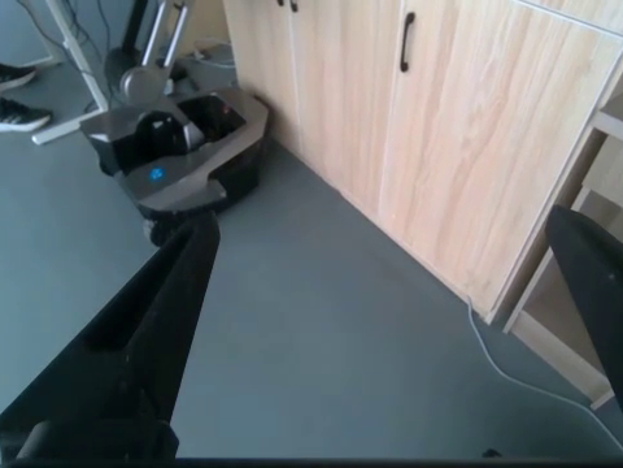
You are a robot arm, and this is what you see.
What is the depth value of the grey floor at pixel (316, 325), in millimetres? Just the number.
1146

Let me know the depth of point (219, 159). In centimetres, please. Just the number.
128.0

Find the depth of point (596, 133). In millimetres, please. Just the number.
679

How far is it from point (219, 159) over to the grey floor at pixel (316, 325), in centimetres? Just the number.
56.2

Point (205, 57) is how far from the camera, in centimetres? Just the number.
196.1

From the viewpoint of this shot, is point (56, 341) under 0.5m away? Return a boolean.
False

